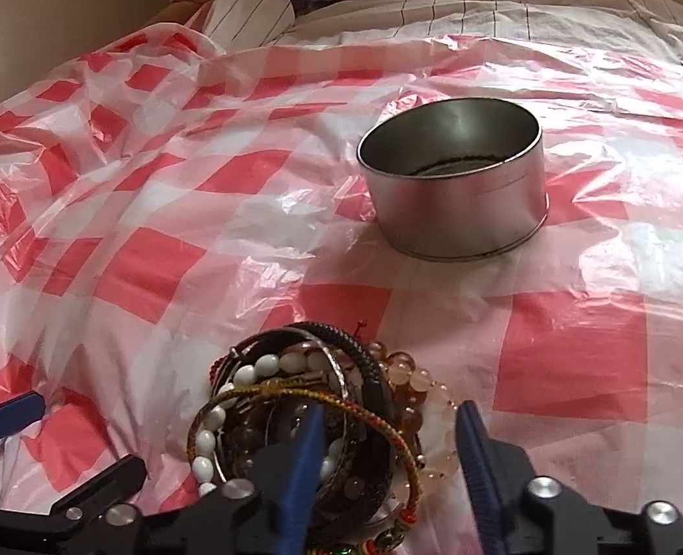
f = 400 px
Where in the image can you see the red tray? I'd need a view that shows the red tray, and this one doesn't.
